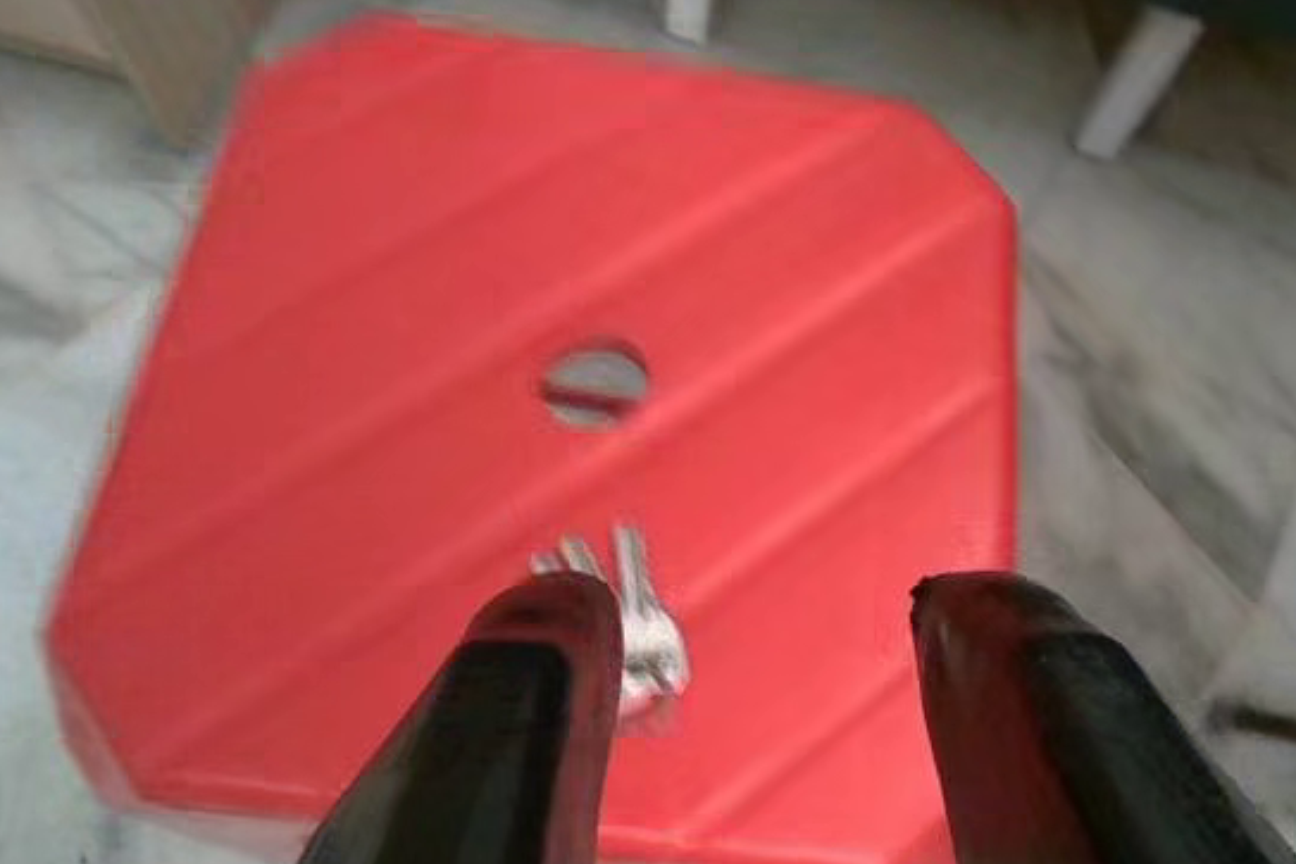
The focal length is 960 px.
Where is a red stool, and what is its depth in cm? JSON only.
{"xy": [444, 208], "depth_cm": 30.5}
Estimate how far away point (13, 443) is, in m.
0.718
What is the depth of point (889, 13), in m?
0.937
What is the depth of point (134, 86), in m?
0.753
